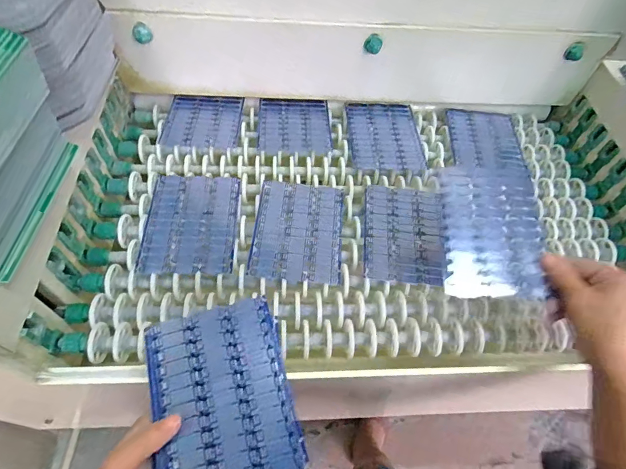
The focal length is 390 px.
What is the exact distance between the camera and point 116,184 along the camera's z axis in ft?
1.749

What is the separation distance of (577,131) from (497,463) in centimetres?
99.1

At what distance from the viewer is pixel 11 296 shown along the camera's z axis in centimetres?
34.4

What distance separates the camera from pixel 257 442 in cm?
31.7

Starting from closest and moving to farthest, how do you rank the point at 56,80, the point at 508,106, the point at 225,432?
the point at 225,432
the point at 56,80
the point at 508,106

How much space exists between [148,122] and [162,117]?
0.94 inches

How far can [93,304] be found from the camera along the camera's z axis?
1.389ft

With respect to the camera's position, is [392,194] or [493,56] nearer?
[392,194]

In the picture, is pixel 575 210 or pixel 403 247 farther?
pixel 575 210

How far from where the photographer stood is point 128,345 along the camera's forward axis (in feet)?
1.379

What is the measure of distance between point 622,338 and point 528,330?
12.6cm

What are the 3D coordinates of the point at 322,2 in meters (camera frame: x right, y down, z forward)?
(0.014, -0.329, 0.556)

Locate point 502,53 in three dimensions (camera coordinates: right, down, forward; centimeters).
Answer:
(28.7, -27.5, 59.6)

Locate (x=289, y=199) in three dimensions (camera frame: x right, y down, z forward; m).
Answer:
(-0.031, -0.046, 0.513)

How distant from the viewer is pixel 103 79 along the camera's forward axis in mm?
458

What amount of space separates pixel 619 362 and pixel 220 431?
0.344 m

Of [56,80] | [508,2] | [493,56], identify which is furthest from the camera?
[493,56]

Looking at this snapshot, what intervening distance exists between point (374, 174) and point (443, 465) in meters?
1.056

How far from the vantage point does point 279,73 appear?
0.599 m

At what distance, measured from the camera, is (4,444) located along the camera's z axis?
0.909 m

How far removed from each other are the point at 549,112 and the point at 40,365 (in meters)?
0.805

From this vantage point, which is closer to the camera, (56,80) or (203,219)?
(56,80)

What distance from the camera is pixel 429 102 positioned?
648 millimetres
